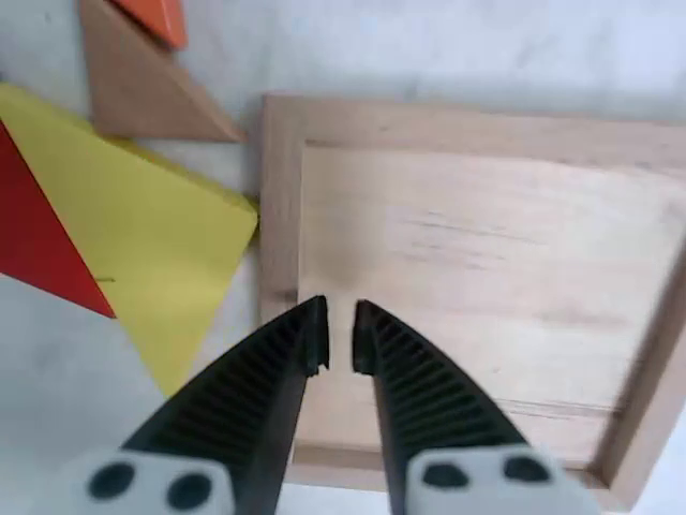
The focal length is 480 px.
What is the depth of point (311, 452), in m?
0.176
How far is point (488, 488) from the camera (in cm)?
7.3
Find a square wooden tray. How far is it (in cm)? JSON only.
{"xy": [280, 193], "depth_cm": 13.2}
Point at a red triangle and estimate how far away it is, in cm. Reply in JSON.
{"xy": [39, 243], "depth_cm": 14.0}
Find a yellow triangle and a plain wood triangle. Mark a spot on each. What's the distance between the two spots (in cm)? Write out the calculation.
Yellow triangle: at (150, 251), depth ≈ 14.1 cm
Plain wood triangle: at (135, 90), depth ≈ 12.3 cm
Gap in the image plane ≈ 4.1 cm
Depth gap = 14.1 - 12.3 = 1.8 cm
Total distance = √(gap in the image plane² + depth gap²) = √(4.1² + 1.8²) = 4.5 cm
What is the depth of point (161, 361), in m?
0.159
